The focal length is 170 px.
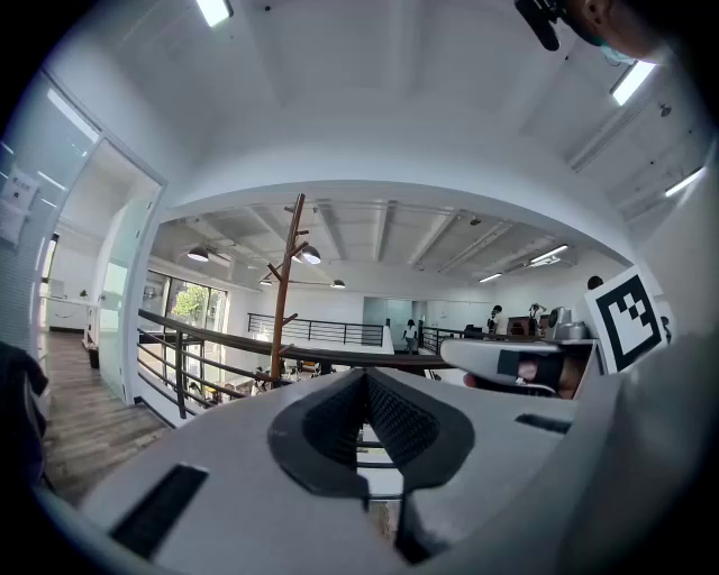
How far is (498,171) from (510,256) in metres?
4.967

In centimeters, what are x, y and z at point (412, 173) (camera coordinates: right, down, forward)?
(39.8, -86.3, 113.0)

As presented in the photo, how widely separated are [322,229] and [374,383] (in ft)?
15.782

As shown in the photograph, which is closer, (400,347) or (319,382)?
(319,382)

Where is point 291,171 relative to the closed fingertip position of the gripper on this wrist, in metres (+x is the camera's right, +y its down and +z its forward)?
(-0.583, -1.009, 1.084)

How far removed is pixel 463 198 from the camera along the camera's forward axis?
1.171 meters

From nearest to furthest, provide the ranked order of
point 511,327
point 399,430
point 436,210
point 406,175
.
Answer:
point 399,430
point 406,175
point 436,210
point 511,327

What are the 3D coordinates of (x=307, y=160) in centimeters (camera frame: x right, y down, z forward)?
(-45.5, -107.3, 121.2)

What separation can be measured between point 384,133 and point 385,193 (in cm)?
62.5

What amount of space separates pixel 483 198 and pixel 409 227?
3384 mm

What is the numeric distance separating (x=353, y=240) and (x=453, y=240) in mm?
3039

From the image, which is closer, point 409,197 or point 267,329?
point 409,197

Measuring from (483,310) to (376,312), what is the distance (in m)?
4.362

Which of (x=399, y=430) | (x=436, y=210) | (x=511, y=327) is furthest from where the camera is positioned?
(x=511, y=327)

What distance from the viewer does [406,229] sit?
4.467m

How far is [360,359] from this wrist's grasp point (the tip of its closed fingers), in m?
0.976

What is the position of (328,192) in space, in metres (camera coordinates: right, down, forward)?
(-0.266, -0.775, 1.287)

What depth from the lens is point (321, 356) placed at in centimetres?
99.7

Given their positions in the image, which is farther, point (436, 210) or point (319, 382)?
point (436, 210)

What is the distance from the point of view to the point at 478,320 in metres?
5.895

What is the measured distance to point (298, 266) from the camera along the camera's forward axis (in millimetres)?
6224

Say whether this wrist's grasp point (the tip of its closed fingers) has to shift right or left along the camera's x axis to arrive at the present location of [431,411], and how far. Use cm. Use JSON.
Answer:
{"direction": "right", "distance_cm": 2.2}

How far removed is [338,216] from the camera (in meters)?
4.055

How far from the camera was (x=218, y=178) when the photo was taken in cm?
127.3

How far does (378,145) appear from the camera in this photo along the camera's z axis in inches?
46.71

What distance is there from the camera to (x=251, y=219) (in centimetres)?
378.8

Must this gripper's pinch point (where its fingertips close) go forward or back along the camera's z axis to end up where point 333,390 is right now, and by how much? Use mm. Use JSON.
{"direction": "back", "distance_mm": 30}
